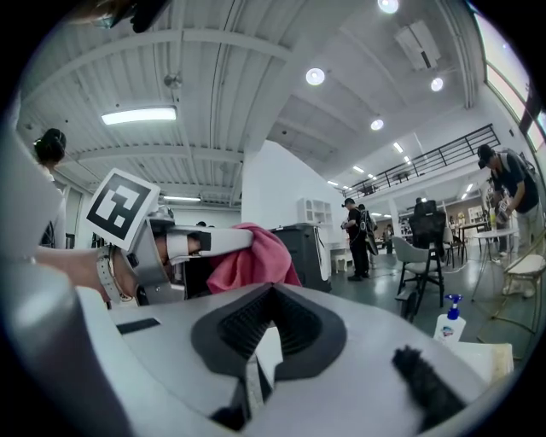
what depth is pixel (394, 200) at
No need to be exact. Spell it out.
fourteen feet
what depth is pixel (239, 208) at
No need to be exact. Spell it out.
fifteen feet
what depth is pixel (210, 157) at
No need to be exact. Spell it out.
seven feet
Pixel (333, 136) or the pink towel located at (252, 255): which one is farther away from the camera?
pixel (333, 136)
